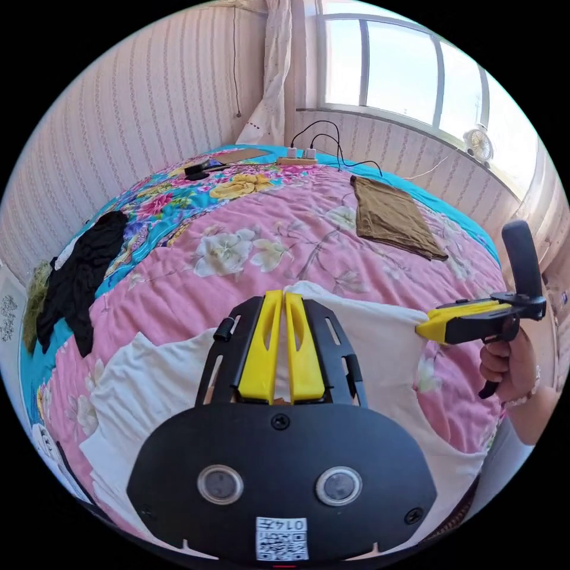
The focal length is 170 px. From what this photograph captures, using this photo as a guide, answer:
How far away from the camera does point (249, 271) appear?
223mm

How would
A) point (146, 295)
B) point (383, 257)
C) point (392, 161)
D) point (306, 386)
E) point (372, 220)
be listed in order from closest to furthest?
point (306, 386) → point (146, 295) → point (383, 257) → point (372, 220) → point (392, 161)

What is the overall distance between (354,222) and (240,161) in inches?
26.01

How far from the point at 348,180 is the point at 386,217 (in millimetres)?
232

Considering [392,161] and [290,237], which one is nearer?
[290,237]

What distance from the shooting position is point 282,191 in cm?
39.7

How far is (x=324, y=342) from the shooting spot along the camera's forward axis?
0.263 feet

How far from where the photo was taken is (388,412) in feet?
0.427

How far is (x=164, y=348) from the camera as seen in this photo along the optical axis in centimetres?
15.7

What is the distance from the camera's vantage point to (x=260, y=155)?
0.667 meters

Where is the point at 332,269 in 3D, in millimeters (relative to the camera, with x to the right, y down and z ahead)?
(66, -30, 232)

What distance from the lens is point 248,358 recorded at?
73 millimetres

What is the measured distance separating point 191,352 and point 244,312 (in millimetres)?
121

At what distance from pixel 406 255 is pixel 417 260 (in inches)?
0.96

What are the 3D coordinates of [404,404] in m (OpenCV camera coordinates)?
(0.130, 0.125, 0.130)

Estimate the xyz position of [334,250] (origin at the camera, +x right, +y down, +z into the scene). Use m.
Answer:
(0.076, -0.063, 0.252)

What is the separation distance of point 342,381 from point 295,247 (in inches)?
8.57

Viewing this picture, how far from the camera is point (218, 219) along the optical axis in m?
0.307

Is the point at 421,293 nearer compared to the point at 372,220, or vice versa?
the point at 421,293

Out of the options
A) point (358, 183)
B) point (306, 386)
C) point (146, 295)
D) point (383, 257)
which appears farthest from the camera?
point (358, 183)

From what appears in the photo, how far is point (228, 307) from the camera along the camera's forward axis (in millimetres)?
197

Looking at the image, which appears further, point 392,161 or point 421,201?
point 392,161

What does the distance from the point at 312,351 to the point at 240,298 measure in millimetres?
146
